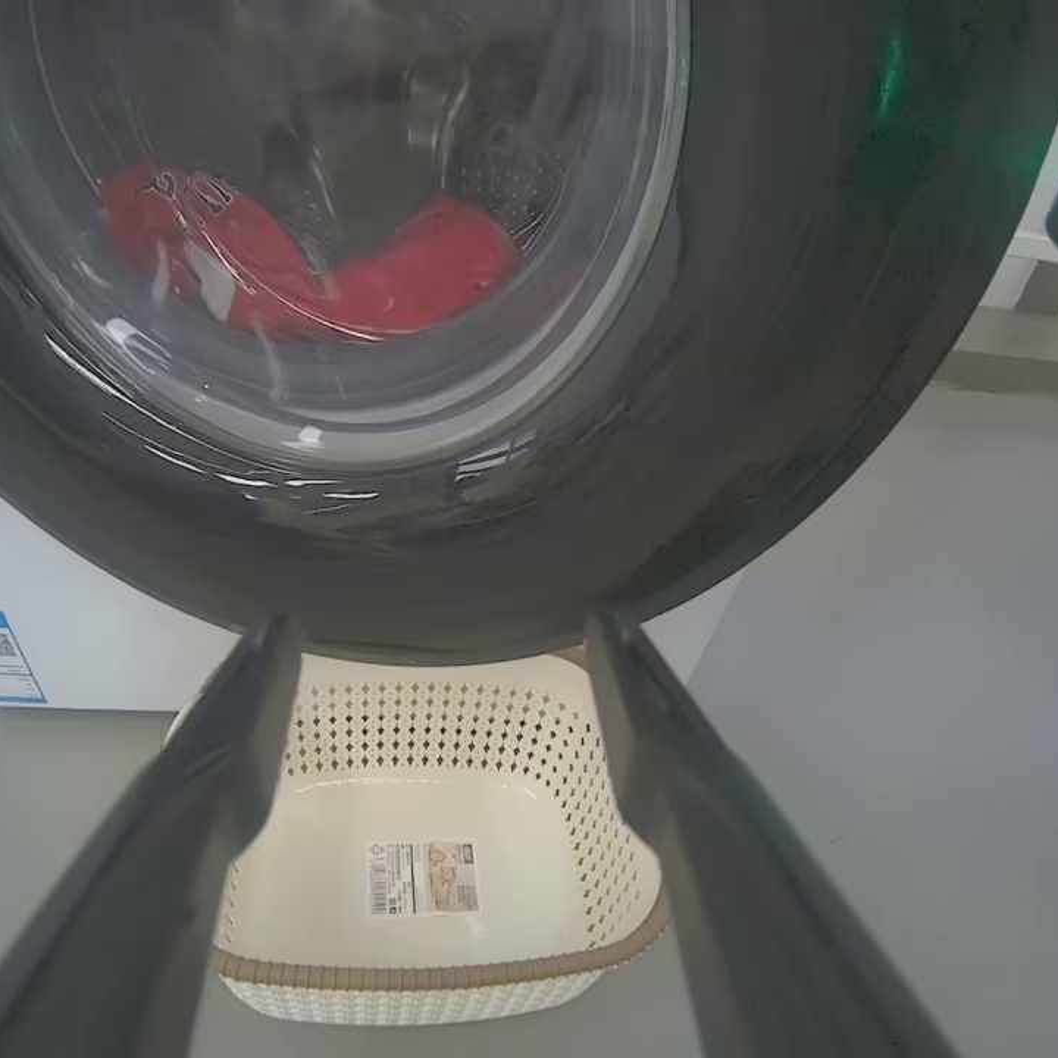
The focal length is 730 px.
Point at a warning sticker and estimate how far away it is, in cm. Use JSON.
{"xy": [419, 872], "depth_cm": 50.4}
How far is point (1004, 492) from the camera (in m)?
0.918
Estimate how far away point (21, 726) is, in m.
0.581
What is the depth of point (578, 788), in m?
0.515
